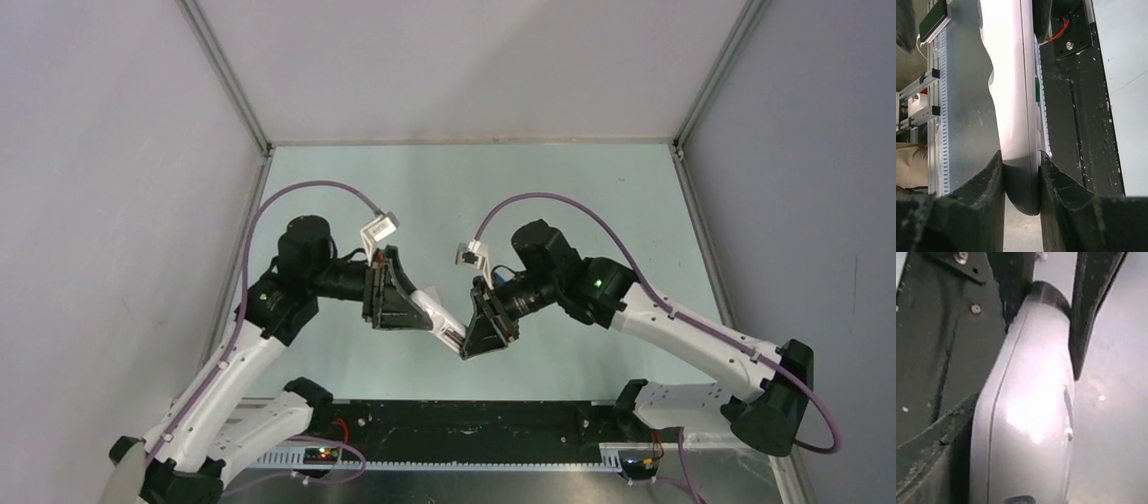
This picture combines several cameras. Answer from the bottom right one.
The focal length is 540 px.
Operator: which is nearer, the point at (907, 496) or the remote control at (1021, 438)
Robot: The point at (907, 496)
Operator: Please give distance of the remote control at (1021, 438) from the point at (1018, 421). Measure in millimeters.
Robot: 4mm
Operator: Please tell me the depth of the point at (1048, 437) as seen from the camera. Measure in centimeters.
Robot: 11.2cm
